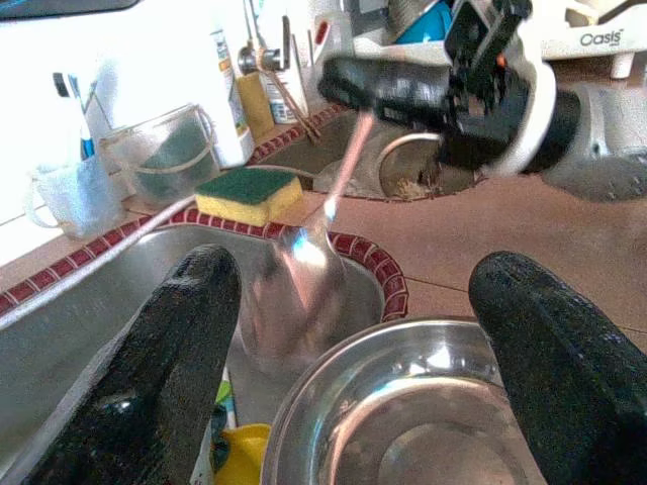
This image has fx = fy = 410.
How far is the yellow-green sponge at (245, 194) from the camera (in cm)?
43.9
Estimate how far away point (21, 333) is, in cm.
36.4
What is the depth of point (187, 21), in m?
0.458
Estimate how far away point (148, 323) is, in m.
0.068
